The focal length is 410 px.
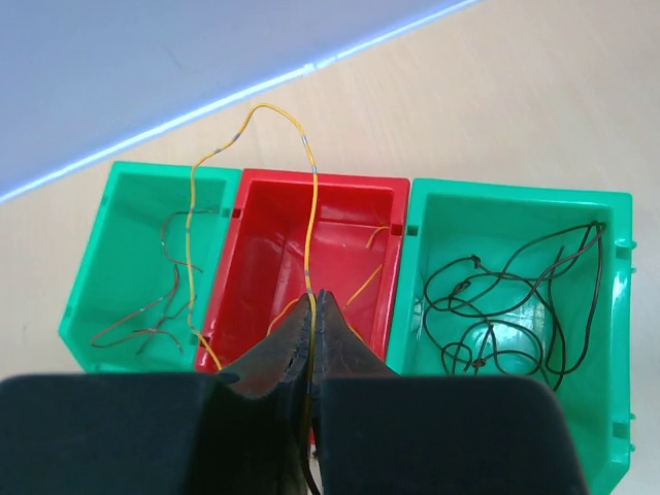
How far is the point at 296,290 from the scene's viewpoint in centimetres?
33.6

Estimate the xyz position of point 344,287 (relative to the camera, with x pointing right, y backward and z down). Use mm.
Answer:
(10, -327, 29)

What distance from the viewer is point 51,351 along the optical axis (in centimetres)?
39.1

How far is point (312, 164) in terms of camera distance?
341mm

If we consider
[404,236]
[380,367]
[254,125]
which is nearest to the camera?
[380,367]

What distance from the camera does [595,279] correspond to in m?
0.225

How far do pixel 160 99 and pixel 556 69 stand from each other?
1.191 feet

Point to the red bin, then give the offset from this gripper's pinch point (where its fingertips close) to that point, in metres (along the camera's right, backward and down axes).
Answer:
[324, 180], offset (0.000, -0.122, -0.065)

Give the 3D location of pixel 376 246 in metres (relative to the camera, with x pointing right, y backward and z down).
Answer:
(0.036, -0.329, -0.003)

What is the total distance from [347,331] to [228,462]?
0.067 meters

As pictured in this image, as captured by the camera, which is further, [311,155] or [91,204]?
[91,204]

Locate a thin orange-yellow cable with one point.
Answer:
(312, 212)

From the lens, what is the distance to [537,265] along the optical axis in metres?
0.286

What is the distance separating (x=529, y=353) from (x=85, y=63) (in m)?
0.423

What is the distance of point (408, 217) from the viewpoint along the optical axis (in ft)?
0.815

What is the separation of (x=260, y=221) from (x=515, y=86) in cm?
24.0

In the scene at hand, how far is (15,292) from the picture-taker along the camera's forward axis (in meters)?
0.424

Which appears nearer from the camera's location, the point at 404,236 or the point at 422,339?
the point at 404,236

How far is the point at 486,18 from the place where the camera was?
36.3cm
